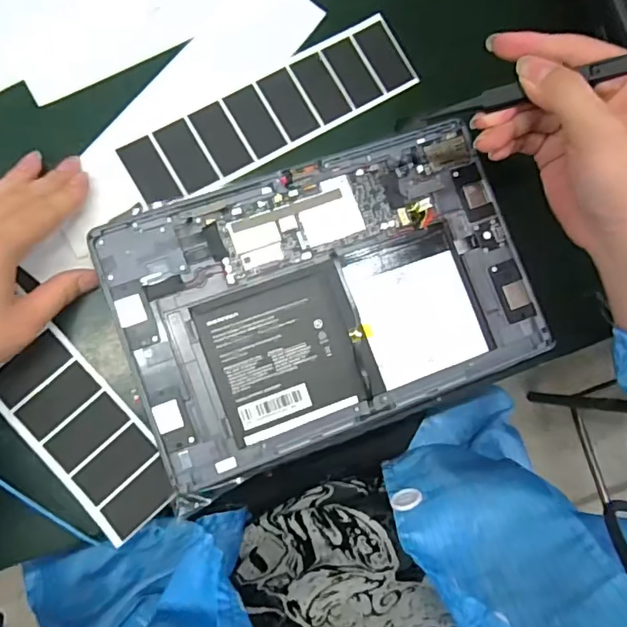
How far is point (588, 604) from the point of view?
0.230m

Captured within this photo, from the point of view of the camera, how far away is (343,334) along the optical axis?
33.7 cm

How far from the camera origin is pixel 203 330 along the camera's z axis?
32.7 centimetres

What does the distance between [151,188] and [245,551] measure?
27.6cm

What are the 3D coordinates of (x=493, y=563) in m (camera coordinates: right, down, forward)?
(0.093, 0.129, 0.274)

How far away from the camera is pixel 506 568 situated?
10.53 inches

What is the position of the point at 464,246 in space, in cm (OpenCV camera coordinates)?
(10.1, -4.5, 35.7)

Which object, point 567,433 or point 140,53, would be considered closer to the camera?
point 140,53

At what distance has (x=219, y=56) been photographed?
37.5cm

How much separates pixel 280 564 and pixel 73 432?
0.165m

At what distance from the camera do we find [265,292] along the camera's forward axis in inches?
13.19

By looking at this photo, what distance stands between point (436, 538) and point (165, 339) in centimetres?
19.5

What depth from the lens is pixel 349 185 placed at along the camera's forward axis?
34.9cm

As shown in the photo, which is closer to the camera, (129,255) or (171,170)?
(129,255)

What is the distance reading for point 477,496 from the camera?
12.67 inches

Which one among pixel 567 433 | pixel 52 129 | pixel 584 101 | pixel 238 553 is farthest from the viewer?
pixel 567 433

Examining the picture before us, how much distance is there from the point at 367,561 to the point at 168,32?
37.7 cm

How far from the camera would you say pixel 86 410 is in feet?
1.112

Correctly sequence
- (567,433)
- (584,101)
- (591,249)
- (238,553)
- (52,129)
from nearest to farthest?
(584,101) → (591,249) → (52,129) → (238,553) → (567,433)

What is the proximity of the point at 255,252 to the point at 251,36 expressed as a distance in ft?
0.531

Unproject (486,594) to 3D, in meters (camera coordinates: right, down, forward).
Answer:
(0.083, 0.135, 0.256)

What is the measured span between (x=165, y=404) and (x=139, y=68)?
22.9cm
